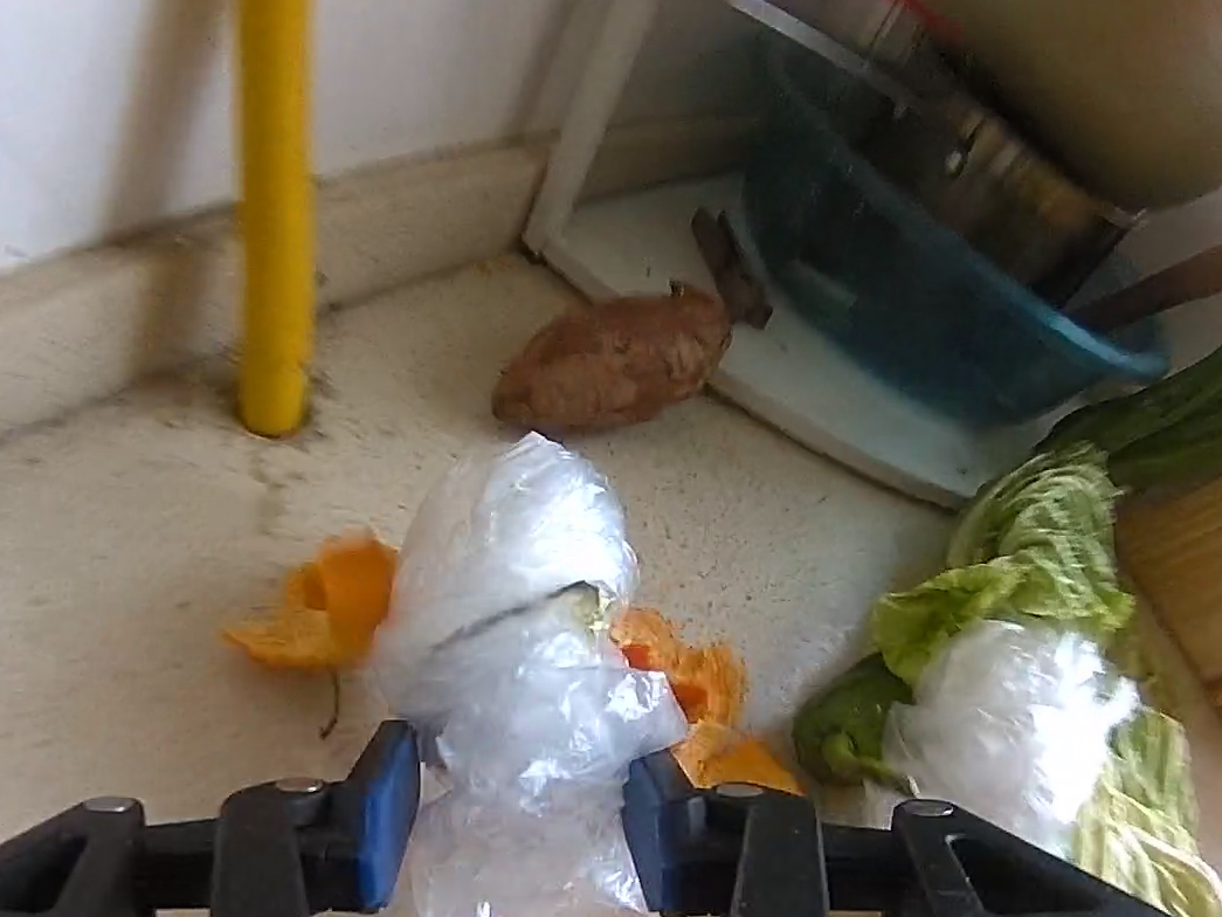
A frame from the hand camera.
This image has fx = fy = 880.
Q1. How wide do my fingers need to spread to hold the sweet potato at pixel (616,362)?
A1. The breadth of the sweet potato at pixel (616,362) is about 3.8 centimeters.

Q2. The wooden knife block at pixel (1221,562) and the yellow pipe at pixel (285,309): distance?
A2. In the real scene, the wooden knife block at pixel (1221,562) and the yellow pipe at pixel (285,309) are separated by 39.2 centimeters, point to point.

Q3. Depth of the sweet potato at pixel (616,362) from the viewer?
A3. Seen from the camera, the sweet potato at pixel (616,362) lies at a depth of 25.8 centimeters.

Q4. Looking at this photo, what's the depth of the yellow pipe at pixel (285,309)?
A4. The yellow pipe at pixel (285,309) has a depth from the camera of 21.3 centimeters.

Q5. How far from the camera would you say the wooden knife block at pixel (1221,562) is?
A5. The distance between the lens and the wooden knife block at pixel (1221,562) is 30.1 centimeters.

